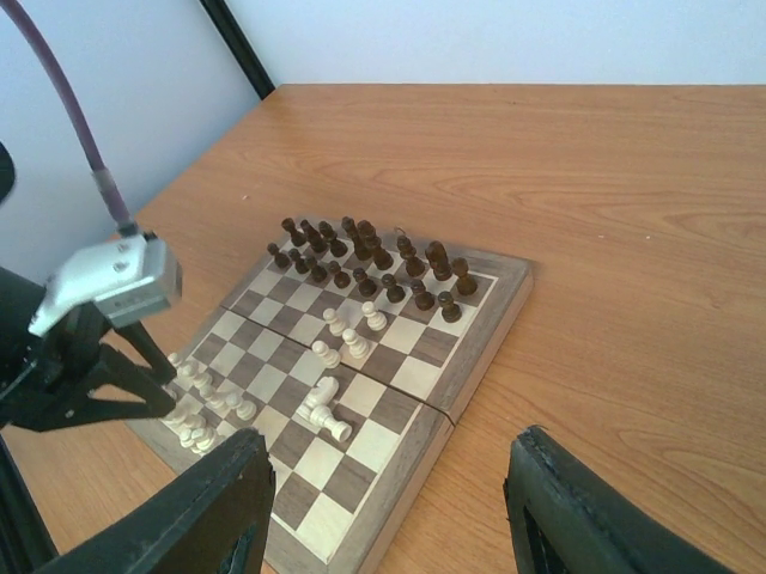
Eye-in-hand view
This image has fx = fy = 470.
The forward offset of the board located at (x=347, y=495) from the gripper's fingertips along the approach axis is 15.1 cm.
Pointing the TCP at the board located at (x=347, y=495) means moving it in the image down.
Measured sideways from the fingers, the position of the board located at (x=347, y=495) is 2.8 cm to the left.
